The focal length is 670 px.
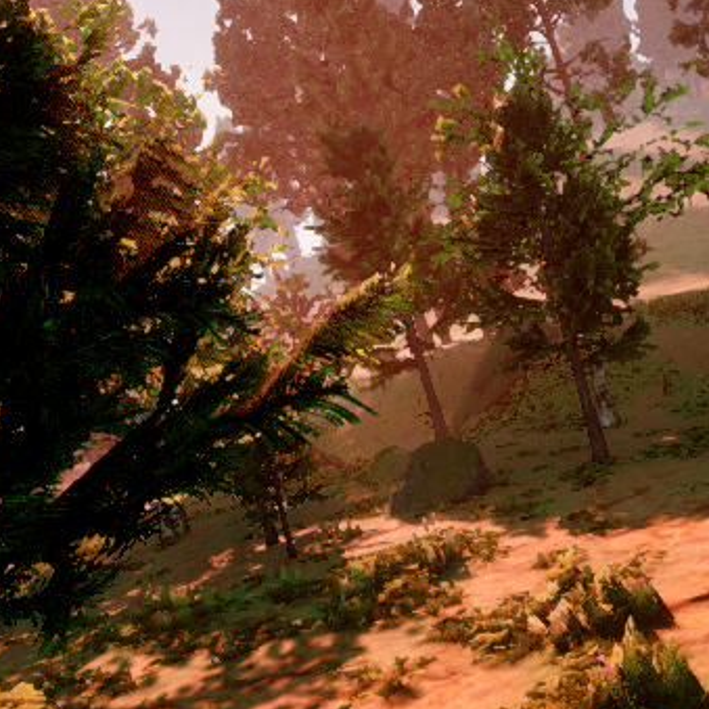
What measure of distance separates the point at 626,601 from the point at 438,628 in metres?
2.12

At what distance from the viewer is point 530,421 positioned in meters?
23.4

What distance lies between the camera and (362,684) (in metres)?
6.23

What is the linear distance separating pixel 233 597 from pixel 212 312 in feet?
35.3

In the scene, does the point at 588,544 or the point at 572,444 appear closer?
the point at 588,544

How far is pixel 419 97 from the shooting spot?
4602cm

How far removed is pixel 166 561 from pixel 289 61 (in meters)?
46.2

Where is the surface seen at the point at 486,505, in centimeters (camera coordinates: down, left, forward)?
(317, -278, 1347)

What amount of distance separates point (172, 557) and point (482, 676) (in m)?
13.8

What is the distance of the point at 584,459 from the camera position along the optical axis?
52.1 feet

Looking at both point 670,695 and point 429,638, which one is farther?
point 429,638

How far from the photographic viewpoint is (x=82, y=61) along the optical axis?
7.76 feet

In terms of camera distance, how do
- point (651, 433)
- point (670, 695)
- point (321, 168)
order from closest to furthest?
point (670, 695) < point (651, 433) < point (321, 168)

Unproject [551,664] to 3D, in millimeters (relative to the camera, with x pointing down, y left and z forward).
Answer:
(2691, -1698, 5342)

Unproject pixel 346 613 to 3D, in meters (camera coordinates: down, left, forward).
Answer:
(3.41, 0.08, 8.60)

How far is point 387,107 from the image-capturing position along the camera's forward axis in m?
46.4

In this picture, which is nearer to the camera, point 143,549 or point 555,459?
point 555,459

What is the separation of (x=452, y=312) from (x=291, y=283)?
27702 mm

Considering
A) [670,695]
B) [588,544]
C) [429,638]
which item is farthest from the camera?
[588,544]

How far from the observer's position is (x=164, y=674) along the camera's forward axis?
830cm

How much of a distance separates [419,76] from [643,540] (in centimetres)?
4207

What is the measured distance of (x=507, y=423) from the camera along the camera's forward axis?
77.7ft

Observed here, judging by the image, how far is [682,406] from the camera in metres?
20.1
